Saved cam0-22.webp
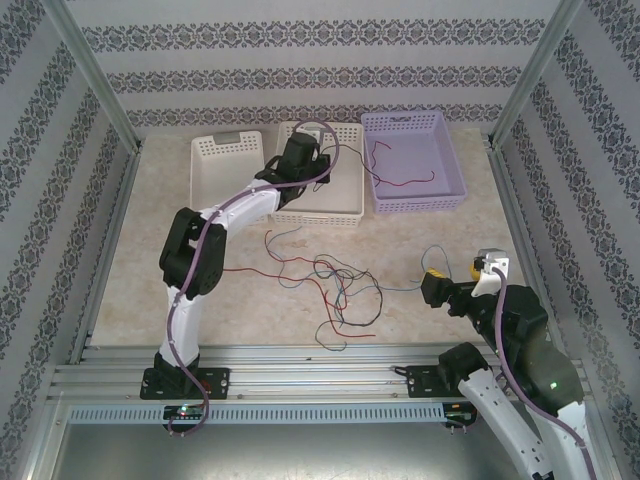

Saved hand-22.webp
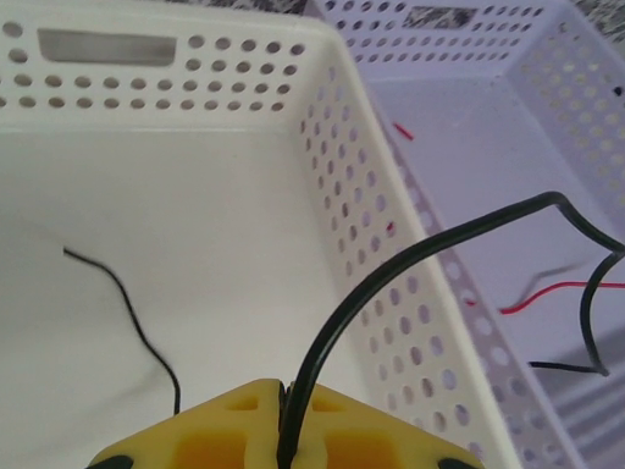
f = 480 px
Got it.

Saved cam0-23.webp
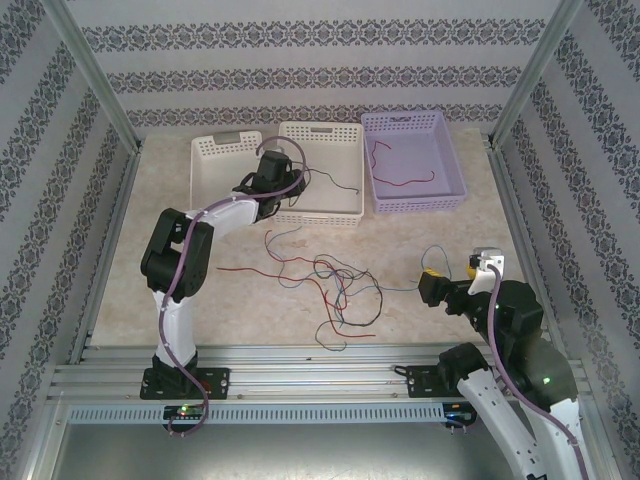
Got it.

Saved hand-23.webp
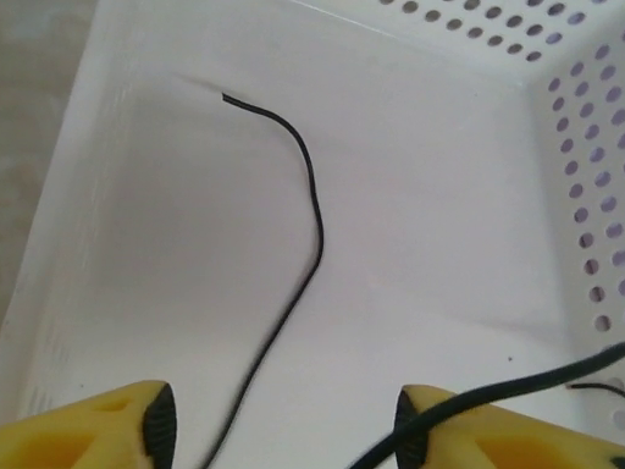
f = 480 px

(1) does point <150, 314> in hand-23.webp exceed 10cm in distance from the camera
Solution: yes
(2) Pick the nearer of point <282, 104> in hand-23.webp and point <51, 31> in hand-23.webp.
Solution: point <51, 31> in hand-23.webp
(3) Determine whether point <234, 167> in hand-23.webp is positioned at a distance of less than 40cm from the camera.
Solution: yes
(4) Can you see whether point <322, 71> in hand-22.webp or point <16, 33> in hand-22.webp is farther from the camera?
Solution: point <322, 71> in hand-22.webp
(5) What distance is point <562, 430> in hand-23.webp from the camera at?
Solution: approx. 7.4cm
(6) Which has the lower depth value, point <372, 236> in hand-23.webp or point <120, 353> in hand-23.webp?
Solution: point <120, 353> in hand-23.webp
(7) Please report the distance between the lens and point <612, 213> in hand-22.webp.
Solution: approx. 40.7cm
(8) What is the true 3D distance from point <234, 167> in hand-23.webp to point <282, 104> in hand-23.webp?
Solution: approx. 4.5cm
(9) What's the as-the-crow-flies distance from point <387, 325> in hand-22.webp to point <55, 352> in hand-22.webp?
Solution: approx. 16.1cm
